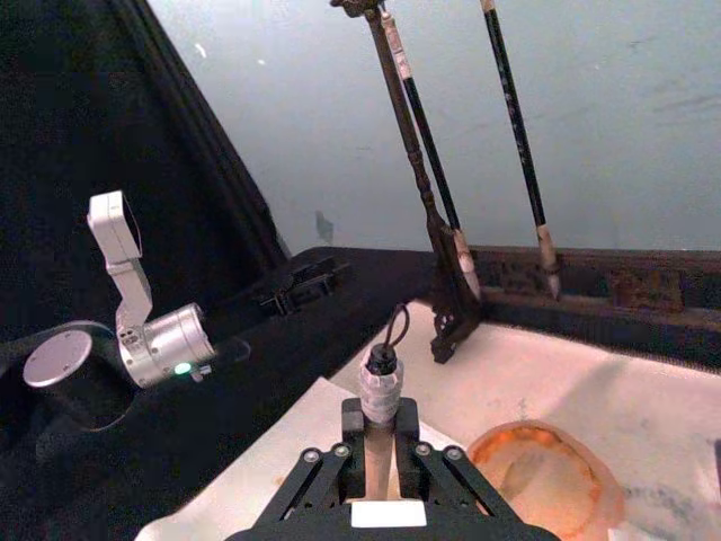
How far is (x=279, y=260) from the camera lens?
1.09m

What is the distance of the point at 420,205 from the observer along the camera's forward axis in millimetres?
679

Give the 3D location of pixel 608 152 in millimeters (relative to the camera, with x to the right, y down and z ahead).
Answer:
(255, -120, 446)

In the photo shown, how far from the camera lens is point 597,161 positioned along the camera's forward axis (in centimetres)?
45.9

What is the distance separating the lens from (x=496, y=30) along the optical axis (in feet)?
0.94

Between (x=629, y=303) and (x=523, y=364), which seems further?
(x=523, y=364)

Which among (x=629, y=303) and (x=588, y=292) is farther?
(x=588, y=292)

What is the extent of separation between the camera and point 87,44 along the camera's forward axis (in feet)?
2.72

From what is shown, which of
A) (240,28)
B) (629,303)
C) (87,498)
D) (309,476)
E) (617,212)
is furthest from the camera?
(240,28)

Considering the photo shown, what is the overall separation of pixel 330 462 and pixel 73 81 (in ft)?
3.12

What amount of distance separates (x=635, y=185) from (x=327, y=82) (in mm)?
449

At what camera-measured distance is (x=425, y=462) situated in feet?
0.43

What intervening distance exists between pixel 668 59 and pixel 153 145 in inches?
34.33

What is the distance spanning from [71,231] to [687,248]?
93.2cm

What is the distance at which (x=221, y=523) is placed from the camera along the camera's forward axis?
38.6 cm

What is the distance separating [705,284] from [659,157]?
0.596 feet

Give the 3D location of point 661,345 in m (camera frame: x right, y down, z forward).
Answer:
(0.251, 0.062, 0.363)

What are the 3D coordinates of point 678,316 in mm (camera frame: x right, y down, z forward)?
(226, 32, 310)

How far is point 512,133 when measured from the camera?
0.51 m

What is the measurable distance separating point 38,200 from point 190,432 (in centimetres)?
53.5

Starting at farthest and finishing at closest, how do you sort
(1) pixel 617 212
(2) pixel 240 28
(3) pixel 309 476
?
1. (2) pixel 240 28
2. (1) pixel 617 212
3. (3) pixel 309 476

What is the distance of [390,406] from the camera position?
144 mm

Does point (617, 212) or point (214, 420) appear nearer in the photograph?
point (617, 212)
